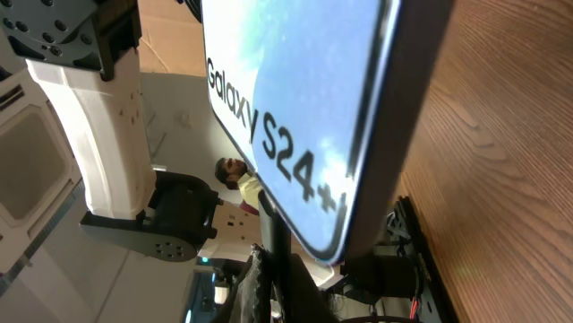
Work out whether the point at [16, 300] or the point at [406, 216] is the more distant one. The point at [16, 300]
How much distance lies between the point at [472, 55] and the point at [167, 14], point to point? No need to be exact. 0.72 meters
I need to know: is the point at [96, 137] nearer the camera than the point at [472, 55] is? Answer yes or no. Yes
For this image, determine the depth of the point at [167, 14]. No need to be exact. 0.77 meters
